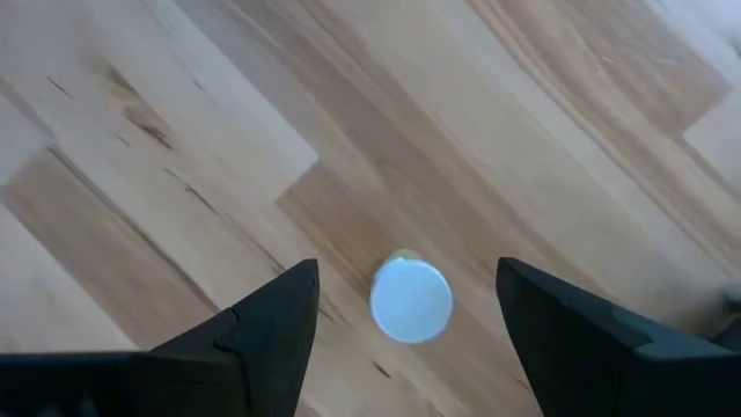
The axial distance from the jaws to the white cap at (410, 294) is 0.6 cm.
